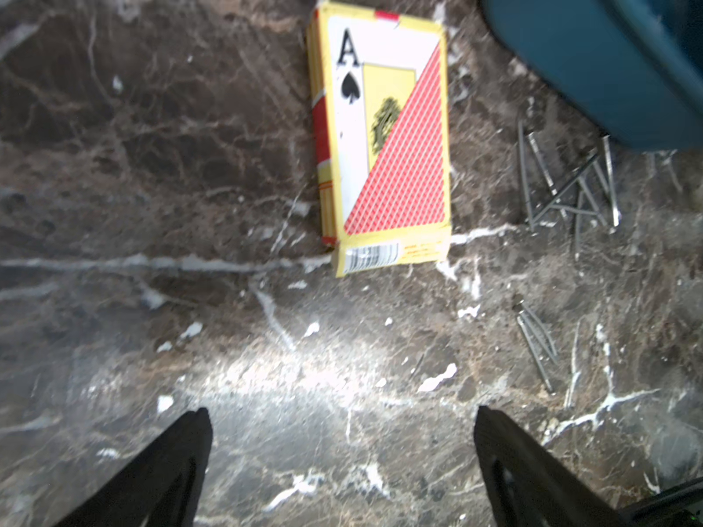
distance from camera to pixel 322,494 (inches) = 6.5
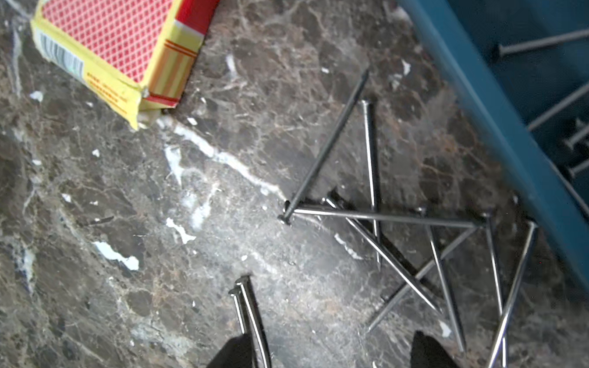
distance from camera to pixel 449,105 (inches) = 4.7
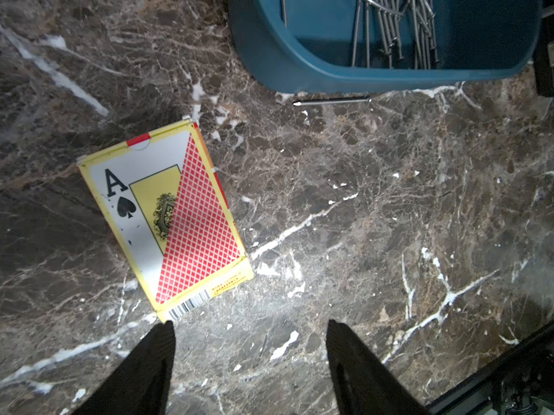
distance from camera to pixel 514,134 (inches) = 13.0
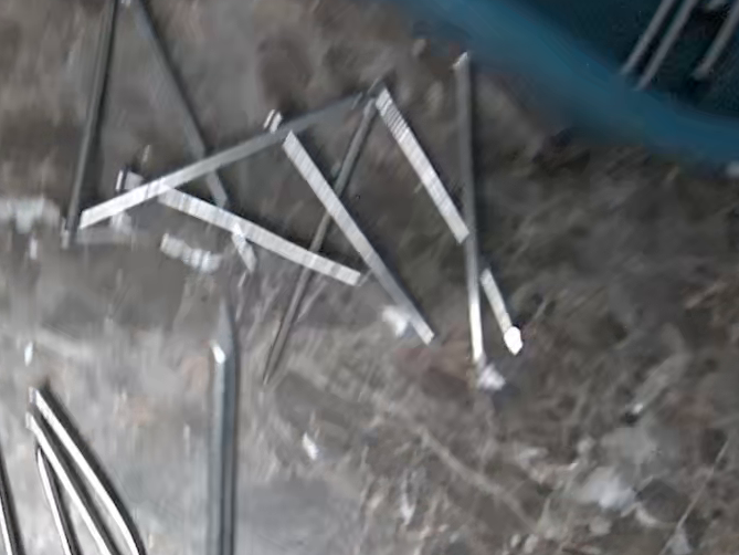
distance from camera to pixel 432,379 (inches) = 8.2
